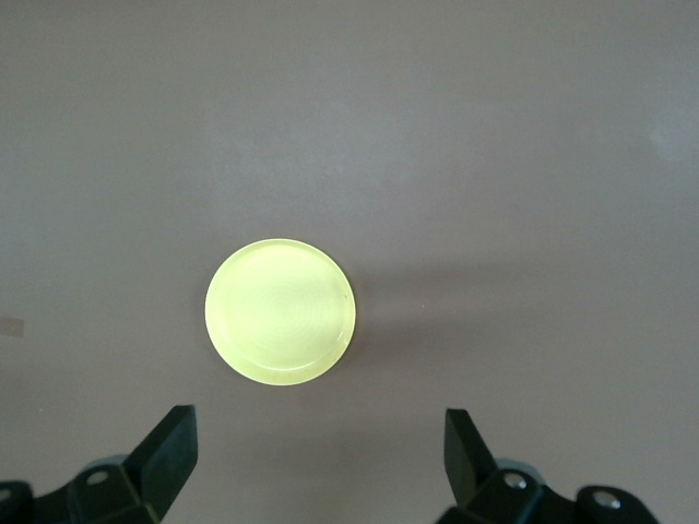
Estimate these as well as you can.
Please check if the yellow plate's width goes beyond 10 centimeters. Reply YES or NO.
YES.
